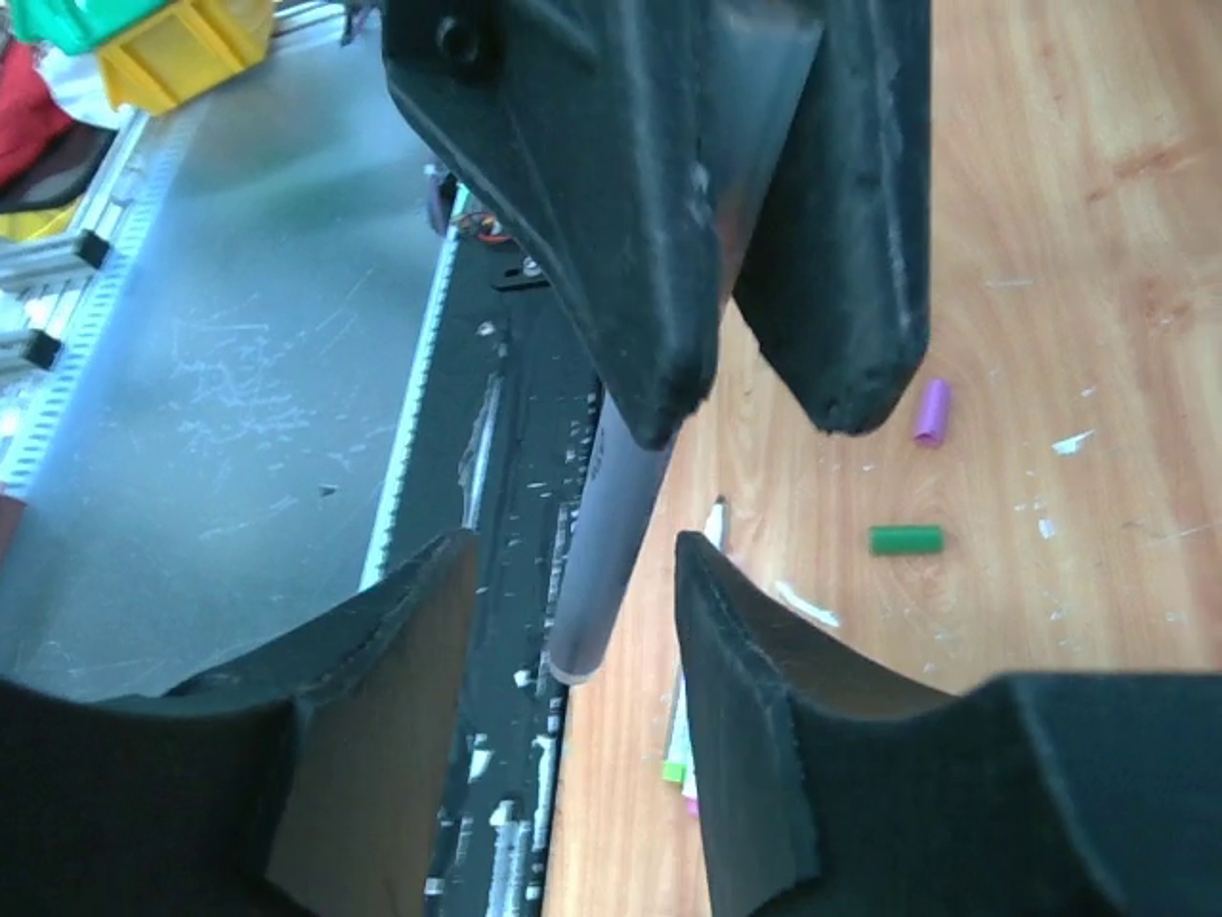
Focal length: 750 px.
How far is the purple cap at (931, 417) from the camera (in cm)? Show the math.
Real size ≈ 3.1 cm
Edges: (926, 443), (939, 380)
Size in the image = sqrt((939 - 926)^2 + (443 - 380)^2) = 64 px
Distance from the camera = focal length * real size / size in the image = 750 * 3.1 / 64 = 36.3 cm
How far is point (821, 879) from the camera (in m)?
0.060
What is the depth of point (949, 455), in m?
0.347
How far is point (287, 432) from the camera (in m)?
0.498
